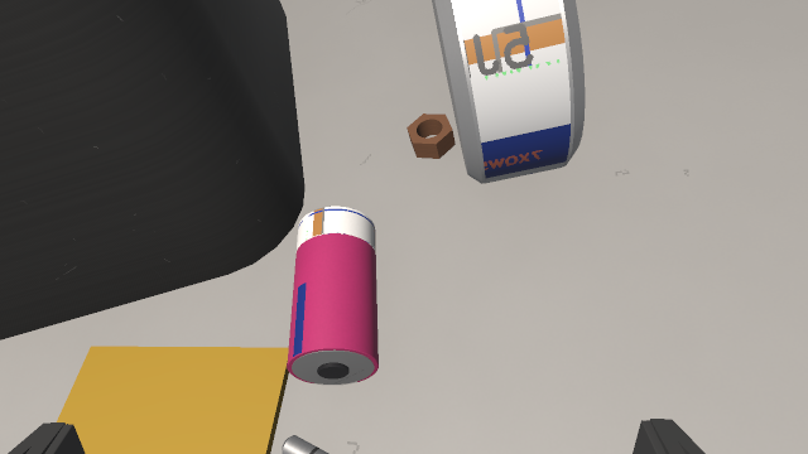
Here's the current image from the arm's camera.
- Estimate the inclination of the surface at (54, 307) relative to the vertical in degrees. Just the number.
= 0
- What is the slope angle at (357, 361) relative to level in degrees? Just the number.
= 90
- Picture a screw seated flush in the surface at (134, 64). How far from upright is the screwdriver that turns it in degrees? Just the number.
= 90
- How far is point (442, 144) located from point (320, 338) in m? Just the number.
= 0.10
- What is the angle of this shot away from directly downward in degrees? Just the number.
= 39
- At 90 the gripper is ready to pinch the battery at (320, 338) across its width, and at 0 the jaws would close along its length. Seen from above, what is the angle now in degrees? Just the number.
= 87
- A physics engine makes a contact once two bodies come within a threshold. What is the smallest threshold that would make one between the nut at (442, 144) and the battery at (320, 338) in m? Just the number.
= 0.04
